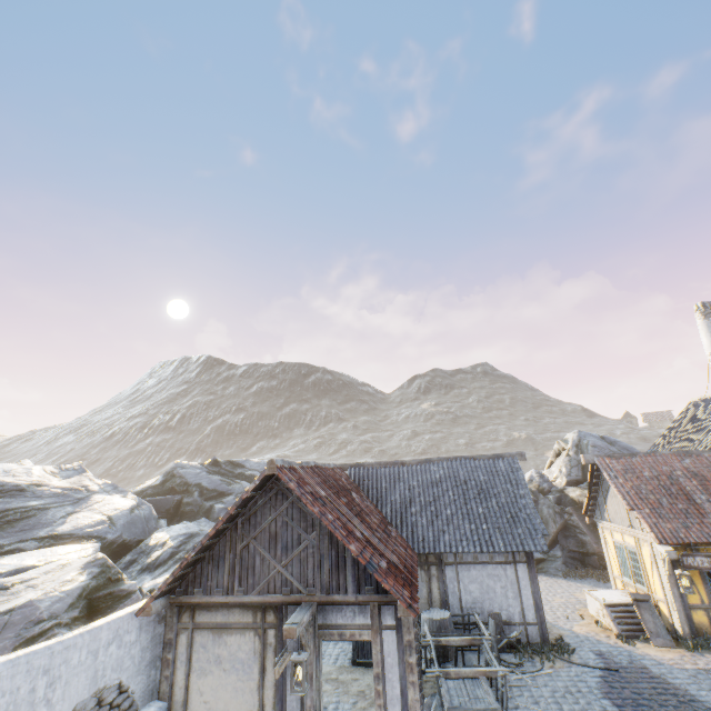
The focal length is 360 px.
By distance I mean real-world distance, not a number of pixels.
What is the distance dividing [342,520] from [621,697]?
837cm

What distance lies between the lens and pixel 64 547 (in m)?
14.8

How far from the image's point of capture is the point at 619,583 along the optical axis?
48.0 ft

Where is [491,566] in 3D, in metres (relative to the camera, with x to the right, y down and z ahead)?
(4.73, 7.32, 12.37)

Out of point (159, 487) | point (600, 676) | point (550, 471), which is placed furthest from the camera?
point (159, 487)

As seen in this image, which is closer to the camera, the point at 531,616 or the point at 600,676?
the point at 600,676

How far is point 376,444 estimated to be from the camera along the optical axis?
260 ft

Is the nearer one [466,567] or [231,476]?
[466,567]

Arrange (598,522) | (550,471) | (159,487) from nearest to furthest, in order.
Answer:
(598,522) < (550,471) < (159,487)

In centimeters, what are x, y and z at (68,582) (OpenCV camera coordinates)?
(-832, 658, 1030)

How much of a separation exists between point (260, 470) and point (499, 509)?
824 inches

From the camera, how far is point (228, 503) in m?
24.2

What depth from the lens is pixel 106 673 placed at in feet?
24.1

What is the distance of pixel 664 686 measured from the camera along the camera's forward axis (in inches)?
364

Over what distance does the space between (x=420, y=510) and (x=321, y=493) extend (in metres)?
5.73

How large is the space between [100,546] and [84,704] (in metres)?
11.2

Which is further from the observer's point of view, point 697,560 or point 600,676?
point 697,560

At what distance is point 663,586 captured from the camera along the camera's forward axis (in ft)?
39.1

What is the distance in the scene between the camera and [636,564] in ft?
43.9

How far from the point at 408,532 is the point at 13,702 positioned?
401 inches

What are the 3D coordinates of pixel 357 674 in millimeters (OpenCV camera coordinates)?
(49, 9441, 10508)

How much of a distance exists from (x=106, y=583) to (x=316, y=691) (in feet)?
27.6

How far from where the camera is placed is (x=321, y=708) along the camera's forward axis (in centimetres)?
769
